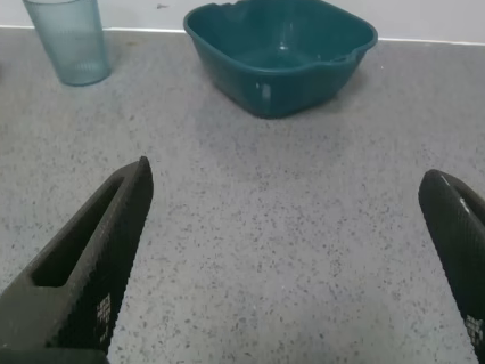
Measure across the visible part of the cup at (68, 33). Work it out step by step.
Physical size ~ 7.4 cm
Opposite edges: (40, 39), (101, 27)
Size in pixels = sqrt((101 - 40)**2 + (39 - 27)**2) = 62 px
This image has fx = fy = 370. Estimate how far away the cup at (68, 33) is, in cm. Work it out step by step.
Distance = focal length * physical size / size in pixels = 370 * 7.4 / 62 = 44.2 cm
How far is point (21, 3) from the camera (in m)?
0.594
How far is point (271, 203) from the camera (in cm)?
35.9
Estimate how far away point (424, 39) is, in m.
0.630
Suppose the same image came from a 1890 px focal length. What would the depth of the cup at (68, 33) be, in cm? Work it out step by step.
Distance = focal length * physical size / size in pixels = 1890 * 7.4 / 62 = 225.6 cm
